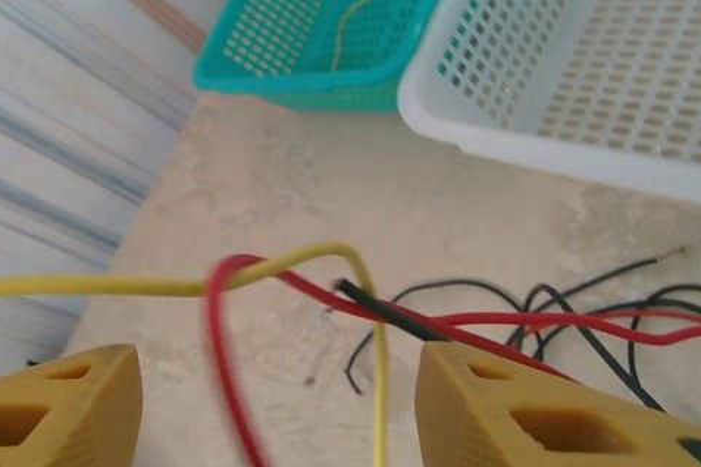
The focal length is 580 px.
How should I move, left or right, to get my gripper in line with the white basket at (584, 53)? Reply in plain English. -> Right, as far as I can tell.
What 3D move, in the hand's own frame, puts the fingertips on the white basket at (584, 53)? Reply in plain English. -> It's 8.5 in to the right, 1.8 in down and 13.3 in forward.
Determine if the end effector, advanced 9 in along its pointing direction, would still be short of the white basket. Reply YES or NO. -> YES
